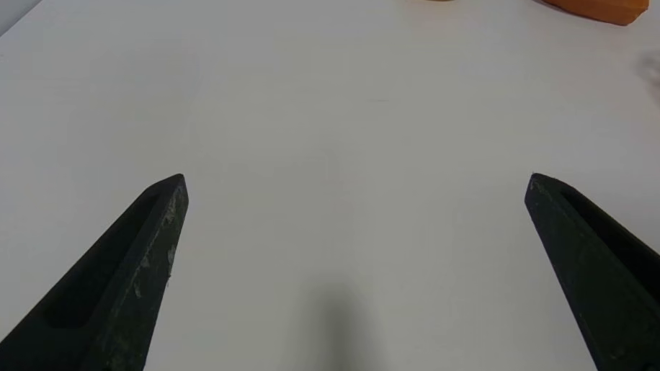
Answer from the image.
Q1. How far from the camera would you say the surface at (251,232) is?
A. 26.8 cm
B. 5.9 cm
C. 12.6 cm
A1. A.

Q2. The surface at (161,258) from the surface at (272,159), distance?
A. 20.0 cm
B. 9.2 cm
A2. A.

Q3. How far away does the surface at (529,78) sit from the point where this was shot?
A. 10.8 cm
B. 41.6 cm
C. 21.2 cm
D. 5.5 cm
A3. B.

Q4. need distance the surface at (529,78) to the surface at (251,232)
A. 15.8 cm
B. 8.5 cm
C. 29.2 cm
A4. C.

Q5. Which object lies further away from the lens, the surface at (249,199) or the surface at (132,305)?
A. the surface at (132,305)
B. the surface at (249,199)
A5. B.

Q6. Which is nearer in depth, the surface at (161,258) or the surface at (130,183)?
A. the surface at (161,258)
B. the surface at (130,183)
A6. A.

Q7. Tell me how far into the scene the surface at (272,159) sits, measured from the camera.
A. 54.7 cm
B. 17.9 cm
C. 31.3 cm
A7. C.

